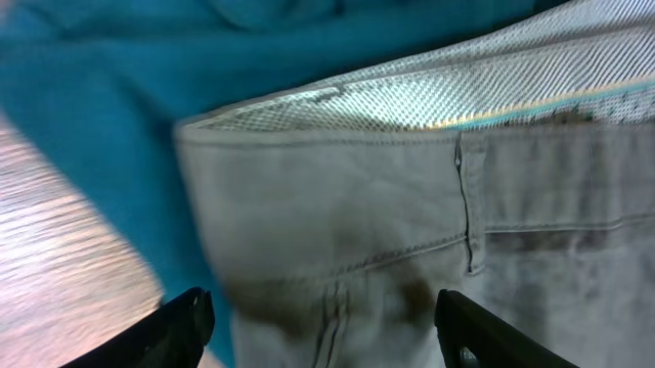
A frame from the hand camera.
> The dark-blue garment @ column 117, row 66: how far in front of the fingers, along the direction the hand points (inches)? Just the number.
1.4
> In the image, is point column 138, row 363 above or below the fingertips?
below
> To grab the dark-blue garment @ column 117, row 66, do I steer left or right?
left
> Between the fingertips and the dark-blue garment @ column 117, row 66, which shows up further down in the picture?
the fingertips
